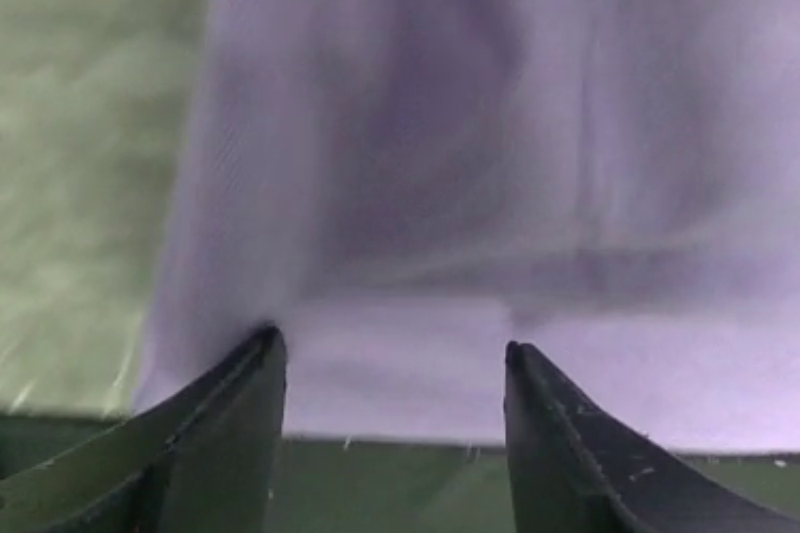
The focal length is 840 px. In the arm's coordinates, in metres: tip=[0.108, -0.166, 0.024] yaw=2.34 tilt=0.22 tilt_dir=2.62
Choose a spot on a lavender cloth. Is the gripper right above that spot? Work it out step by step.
Lavender cloth: at (579, 75)
Where the gripper would land: (384, 316)
Offset right in the picture ≈ 0.030 m
Offset up in the picture ≈ 0.049 m
Picture right, in the arm's axes = (cos(yaw), sin(yaw)) = (cos(2.34), sin(2.34)) = (-0.696, 0.718)
Picture up, in the arm's axes = (-sin(yaw), cos(yaw)) = (-0.718, -0.696)
Move = offset right × picture right + offset up × picture up = 0.030 × (-0.696, 0.718) + 0.049 × (-0.718, -0.696) = (-0.056, -0.013) m
New position = tip + move = (0.108, -0.166) + (-0.056, -0.013) = (0.052, -0.179) m
Distance to move = √((-0.056)² + (-0.013)²) = 0.057 m
Lined up (within 0.02 m)? 0.057 ≥ 0.02, so no
